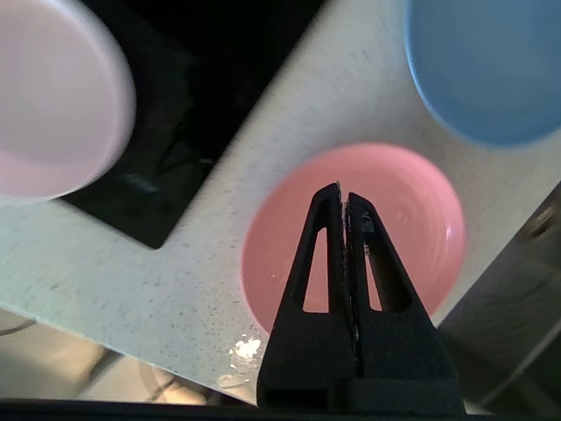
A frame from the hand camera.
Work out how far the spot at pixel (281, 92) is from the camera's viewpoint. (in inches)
It's about 11.9 inches away.
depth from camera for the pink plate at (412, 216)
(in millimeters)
It's roughly 339 millimeters from the lens.
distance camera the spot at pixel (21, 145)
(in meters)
Estimated at 0.287 meters.
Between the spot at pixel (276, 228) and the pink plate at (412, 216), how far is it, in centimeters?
Roughly 12.6 centimeters in a straight line.
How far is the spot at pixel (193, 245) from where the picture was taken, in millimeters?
The camera is 333 millimeters from the spot at pixel (193, 245).
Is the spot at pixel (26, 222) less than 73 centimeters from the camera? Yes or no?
yes
